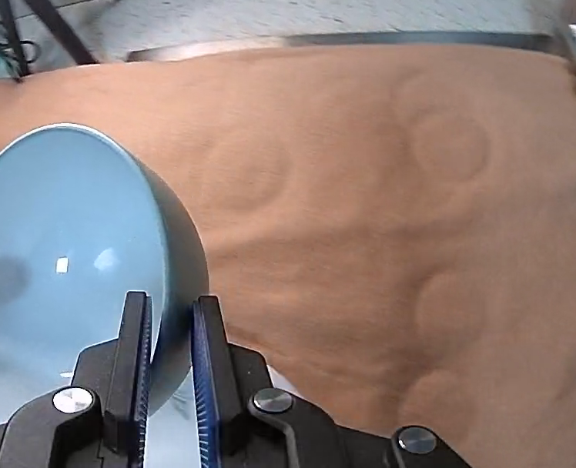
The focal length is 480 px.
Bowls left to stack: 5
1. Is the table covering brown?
Yes, it's brown.
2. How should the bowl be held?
Firmly by the rim, without squeezing hard.
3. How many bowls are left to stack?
5 bowls
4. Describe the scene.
A dark two-fingered gripper is at the rim of a light blue bowl on the left. Below it is part of a pale, whitish object, and the surface around them is brown with faint round marks. A pale, speckled area shows along the top edge.
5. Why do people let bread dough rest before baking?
Resting gives the yeast time to make gas, so the dough rises and the bread turns out lighter.
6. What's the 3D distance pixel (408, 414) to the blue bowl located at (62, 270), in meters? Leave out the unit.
0.194
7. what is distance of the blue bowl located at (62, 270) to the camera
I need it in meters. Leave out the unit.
0.169
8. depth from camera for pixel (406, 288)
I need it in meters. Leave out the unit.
0.267
